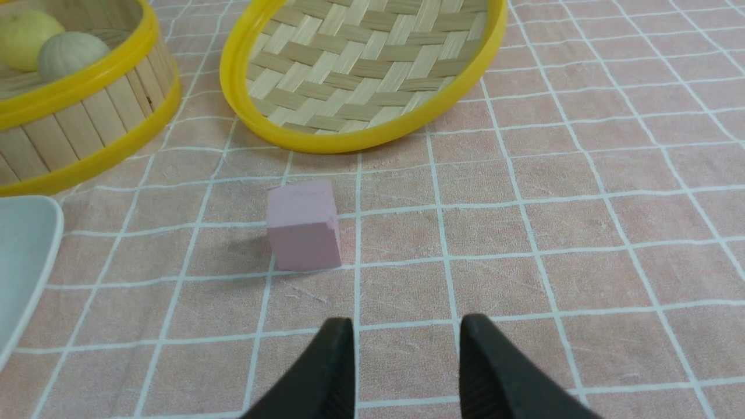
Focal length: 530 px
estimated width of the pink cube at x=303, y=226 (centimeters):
3.6
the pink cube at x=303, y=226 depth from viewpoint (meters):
0.266
